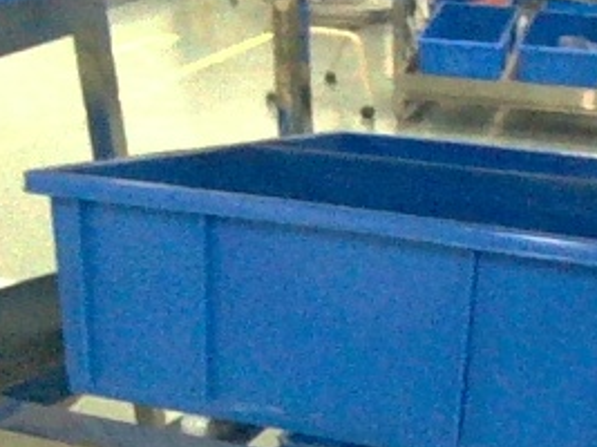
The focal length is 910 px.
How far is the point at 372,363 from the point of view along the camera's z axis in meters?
0.632

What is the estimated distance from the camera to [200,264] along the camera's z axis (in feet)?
2.211

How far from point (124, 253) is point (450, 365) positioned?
0.259 metres

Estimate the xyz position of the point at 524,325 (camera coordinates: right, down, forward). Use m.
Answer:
(0.147, 0.065, 0.578)

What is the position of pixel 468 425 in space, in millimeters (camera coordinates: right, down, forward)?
(117, 140, 613)

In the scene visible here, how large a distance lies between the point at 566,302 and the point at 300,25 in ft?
2.671

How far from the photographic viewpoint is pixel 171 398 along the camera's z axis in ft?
2.343

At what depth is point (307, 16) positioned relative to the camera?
4.238ft

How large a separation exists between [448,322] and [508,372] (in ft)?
0.173

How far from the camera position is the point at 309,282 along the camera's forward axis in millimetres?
638

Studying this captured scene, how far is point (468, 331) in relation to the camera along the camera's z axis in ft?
1.946

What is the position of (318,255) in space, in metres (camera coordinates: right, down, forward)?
(0.015, 0.023, 0.629)

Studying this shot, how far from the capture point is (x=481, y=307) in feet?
1.925

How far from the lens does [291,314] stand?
25.59 inches

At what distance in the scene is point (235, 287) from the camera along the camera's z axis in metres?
0.665
